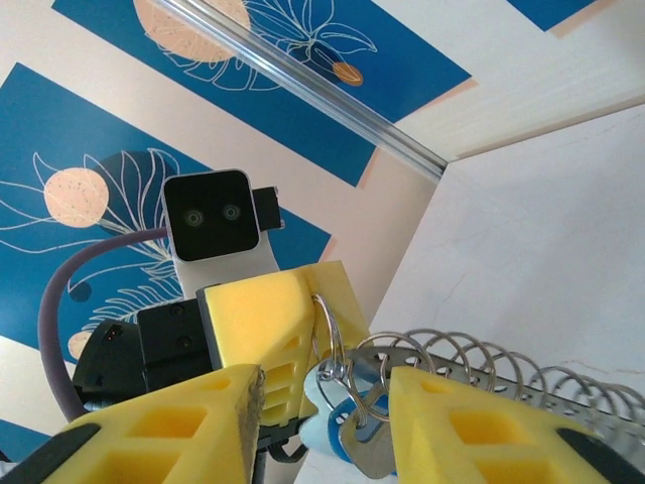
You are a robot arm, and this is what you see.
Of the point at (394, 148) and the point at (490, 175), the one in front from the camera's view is the point at (490, 175).
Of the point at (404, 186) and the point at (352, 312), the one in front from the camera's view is the point at (352, 312).
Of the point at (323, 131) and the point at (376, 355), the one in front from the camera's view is the point at (376, 355).
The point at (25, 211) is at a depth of 656 millimetres.
